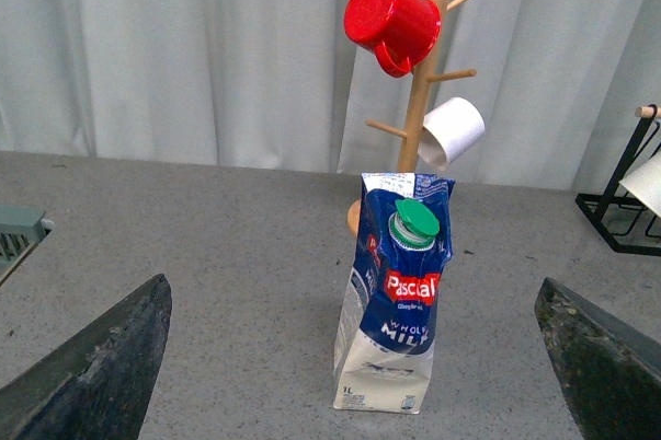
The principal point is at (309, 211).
What are the components, in cm, of the vector that starts at the fingertips and ends at the milk? Use camera axes x right, y down, z forward. (4.4, 4.0, 17.6)
The red mug's position minus the fingertip position, in camera axes x right, y down, z forward, units of cm: what is it? (6.2, -19.8, 28.7)
